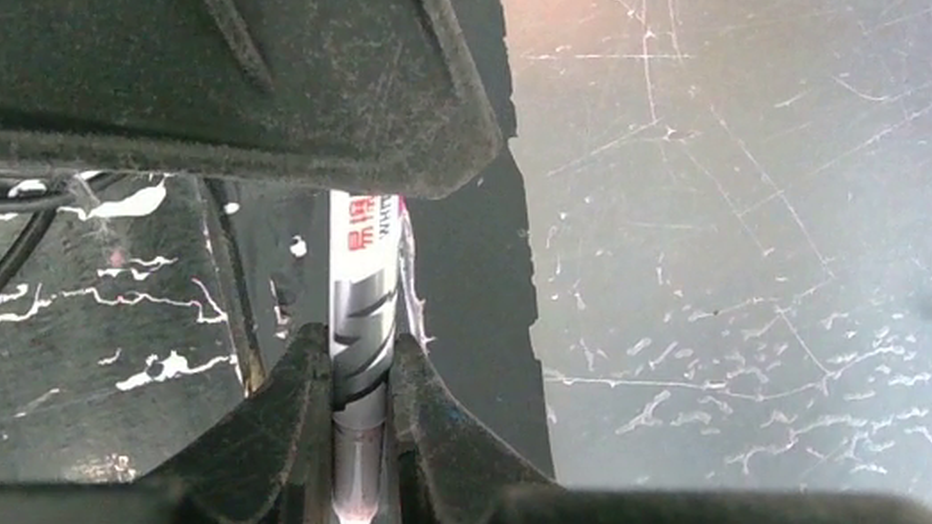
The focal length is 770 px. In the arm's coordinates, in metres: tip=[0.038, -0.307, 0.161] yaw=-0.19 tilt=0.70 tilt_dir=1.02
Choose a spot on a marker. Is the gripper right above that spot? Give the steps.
Marker: at (364, 282)
Where the gripper would land: (251, 207)
Gap right in the image ~ -0.008 m (as if seen from straight overhead; perspective puts the point's pixel right of the landing spot)
Gap up in the image ~ 0.021 m (as if seen from straight overhead; perspective puts the point's pixel below the landing spot)
Image right, in the arm's axes = (cos(yaw), sin(yaw)) = (cos(-0.19), sin(-0.19)) = (0.982, -0.189)
Image up, in the arm's axes = (-sin(yaw), cos(yaw)) = (0.189, 0.982)
Move = gap right * image right + gap up * image up = -0.008 * (0.982, -0.189) + 0.021 * (0.189, 0.982) = (-0.004, 0.022) m
New position = tip + move = (0.038, -0.307) + (-0.004, 0.022) = (0.034, -0.285) m
Distance to move = sqrt((-0.004)**2 + 0.022**2) = 0.022 m
Lined up (within 0.02 m)? 0.022 >= 0.02, so no
